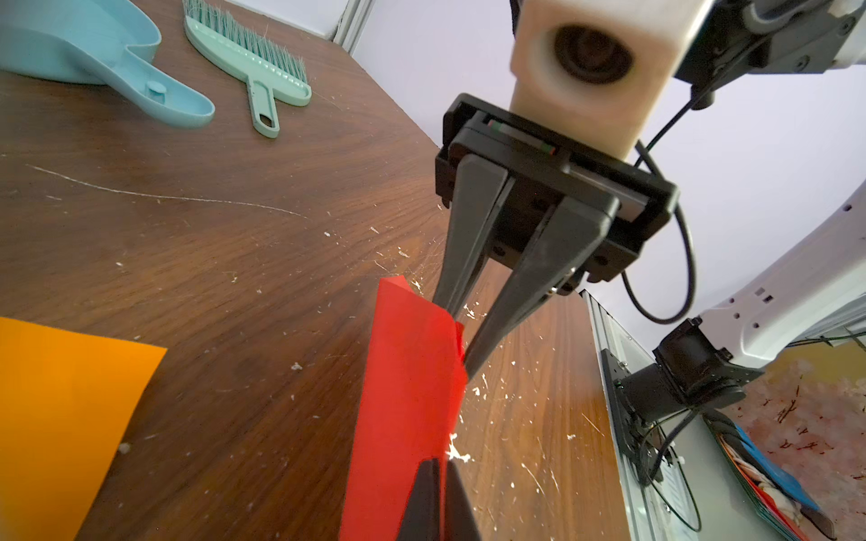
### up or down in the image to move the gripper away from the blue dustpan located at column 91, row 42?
down

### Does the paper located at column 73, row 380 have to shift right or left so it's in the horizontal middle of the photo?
right

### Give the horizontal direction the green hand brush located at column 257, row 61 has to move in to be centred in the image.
right

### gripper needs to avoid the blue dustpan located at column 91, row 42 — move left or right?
right

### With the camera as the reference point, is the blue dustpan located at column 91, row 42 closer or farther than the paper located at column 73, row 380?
farther

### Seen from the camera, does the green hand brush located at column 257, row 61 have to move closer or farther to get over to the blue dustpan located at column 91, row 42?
closer

